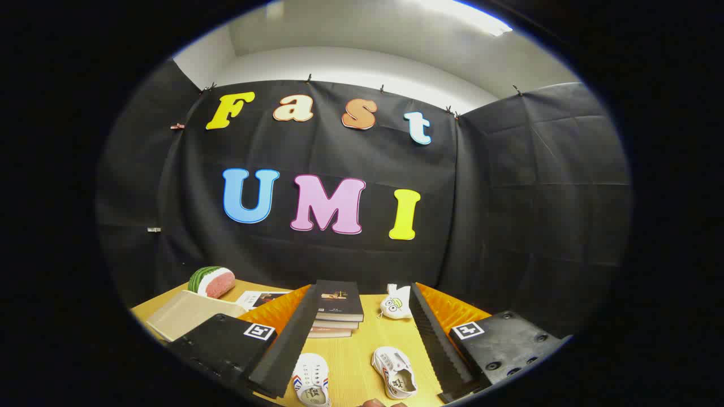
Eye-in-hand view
dist the point at (432, 212) to the stacked books located at (337, 308): 82 centimeters
estimated 3D distance, the point at (233, 104) to the point at (337, 119): 73 centimeters
viewer distance to the stacked books located at (337, 308): 48 centimeters
depth at the point at (272, 210): 85 centimeters
estimated depth of the point at (513, 190): 74 centimeters
